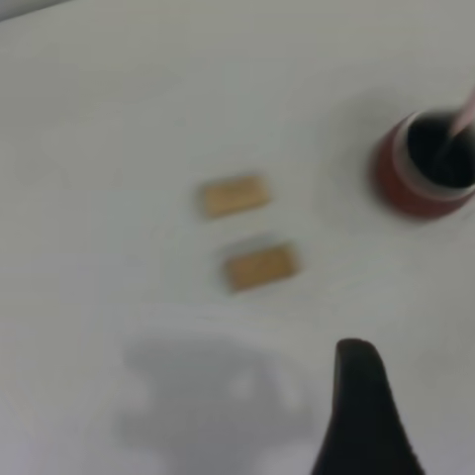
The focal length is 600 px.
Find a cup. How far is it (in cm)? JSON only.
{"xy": [424, 182], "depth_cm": 52.0}
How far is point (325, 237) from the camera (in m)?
0.579
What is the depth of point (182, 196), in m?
0.580
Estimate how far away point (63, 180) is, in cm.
57.8
